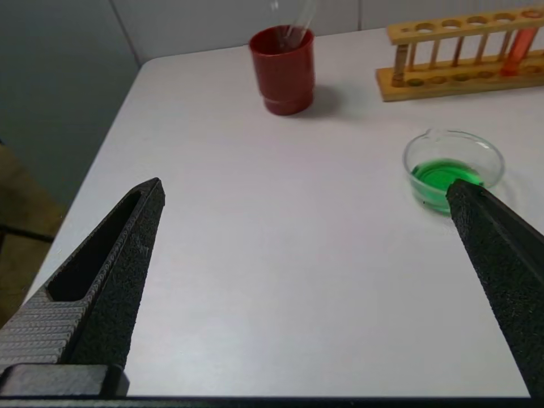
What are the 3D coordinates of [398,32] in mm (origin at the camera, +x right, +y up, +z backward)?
(147, 199, -418)

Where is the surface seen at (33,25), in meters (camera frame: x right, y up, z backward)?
(-0.420, 0.314, -0.640)

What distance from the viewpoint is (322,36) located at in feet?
2.035

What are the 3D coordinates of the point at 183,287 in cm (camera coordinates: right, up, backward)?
(-8.2, -7.8, -34.4)

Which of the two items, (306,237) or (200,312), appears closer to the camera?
(200,312)

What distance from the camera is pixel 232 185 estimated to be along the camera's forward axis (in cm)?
42.0

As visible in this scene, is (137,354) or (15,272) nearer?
(137,354)

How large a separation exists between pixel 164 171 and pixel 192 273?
6.20 inches

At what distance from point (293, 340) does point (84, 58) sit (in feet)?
2.180

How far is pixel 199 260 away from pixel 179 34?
1.528ft

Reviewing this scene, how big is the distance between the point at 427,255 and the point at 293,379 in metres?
0.159

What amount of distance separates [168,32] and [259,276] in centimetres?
51.0

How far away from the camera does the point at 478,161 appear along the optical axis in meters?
0.362

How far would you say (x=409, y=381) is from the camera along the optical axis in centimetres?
26.5

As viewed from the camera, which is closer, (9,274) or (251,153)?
(251,153)

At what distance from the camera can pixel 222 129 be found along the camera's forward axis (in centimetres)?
49.1

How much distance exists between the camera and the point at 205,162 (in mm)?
453

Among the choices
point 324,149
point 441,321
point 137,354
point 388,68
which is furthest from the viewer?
point 388,68

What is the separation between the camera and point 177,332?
317mm

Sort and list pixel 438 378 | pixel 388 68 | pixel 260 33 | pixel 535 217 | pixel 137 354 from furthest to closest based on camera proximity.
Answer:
1. pixel 388 68
2. pixel 260 33
3. pixel 535 217
4. pixel 137 354
5. pixel 438 378

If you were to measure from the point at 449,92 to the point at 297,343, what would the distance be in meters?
0.373

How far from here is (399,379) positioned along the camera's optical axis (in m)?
0.266

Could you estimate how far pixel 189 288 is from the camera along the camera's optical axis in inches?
13.47
